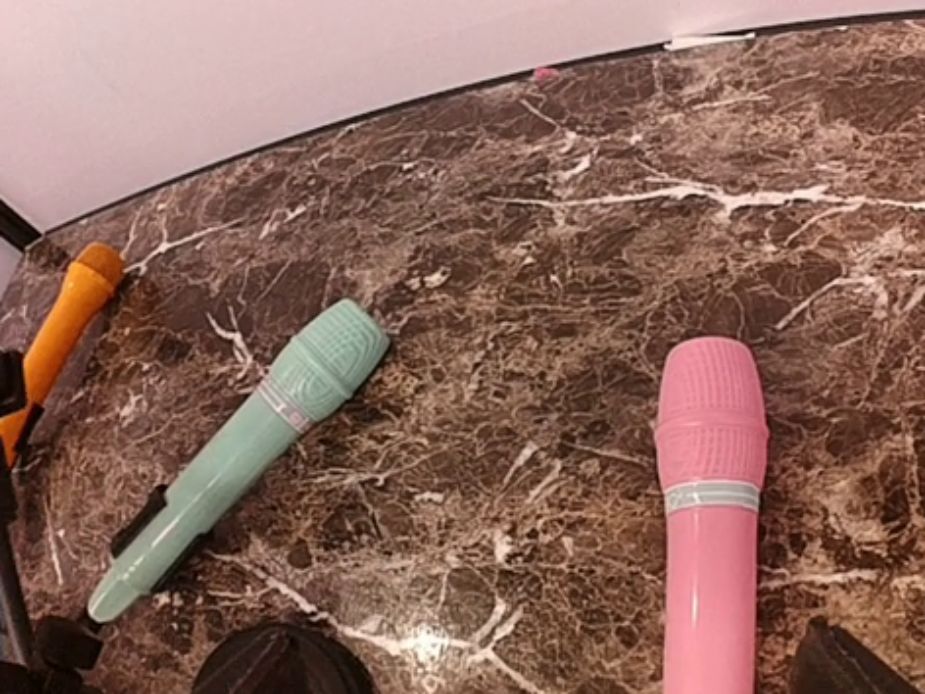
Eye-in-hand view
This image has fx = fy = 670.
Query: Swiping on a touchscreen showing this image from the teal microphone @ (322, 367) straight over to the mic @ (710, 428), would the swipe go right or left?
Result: right
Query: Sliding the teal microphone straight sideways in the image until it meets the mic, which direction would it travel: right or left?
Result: right
